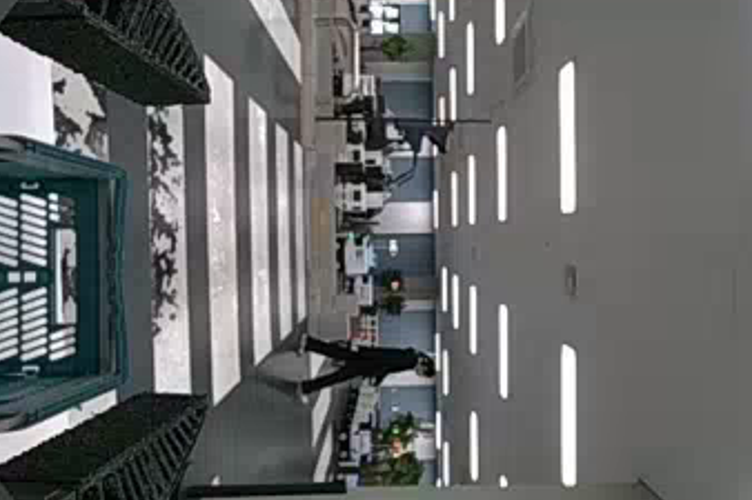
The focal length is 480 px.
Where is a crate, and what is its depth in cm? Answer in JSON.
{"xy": [56, 341], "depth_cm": 44.5}
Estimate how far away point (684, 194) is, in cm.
253.6
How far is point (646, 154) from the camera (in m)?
2.897
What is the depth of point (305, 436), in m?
6.282
